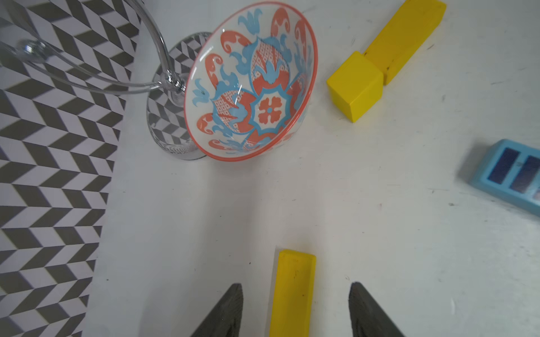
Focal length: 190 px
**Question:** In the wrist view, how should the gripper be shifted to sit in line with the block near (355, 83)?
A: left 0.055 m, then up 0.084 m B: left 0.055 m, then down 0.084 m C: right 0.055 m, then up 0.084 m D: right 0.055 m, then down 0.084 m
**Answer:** C

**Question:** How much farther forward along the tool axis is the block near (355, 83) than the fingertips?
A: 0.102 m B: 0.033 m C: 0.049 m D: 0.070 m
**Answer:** A

